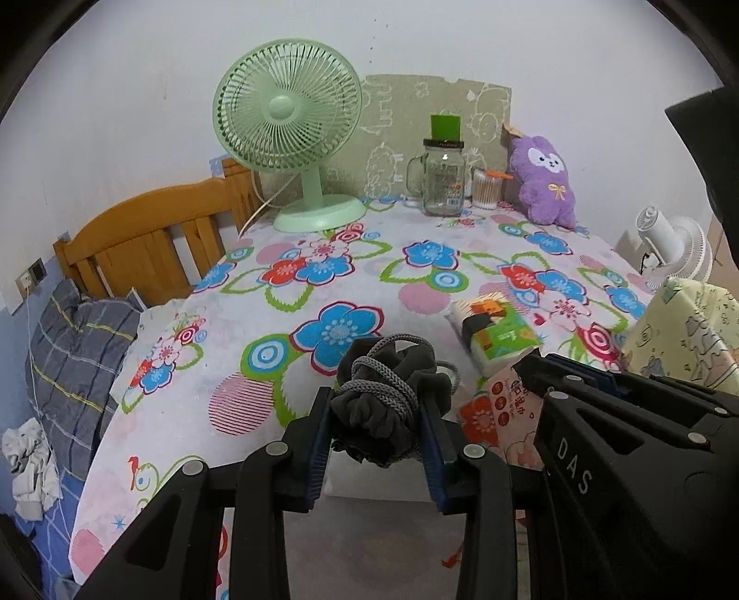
how far behind the dark grey drawstring pouch at <388, 392>, depth-wise, is point <469, 371>? 4.1 in
How far off is point <594, 286> from whoever took this picture? 11.6 in
What depth would a depth sensor at the camera report for point <406, 314>? 10.6 in
Please tell me whether point <385, 226> or point <268, 271> is farther from the camera. Point <385, 226>
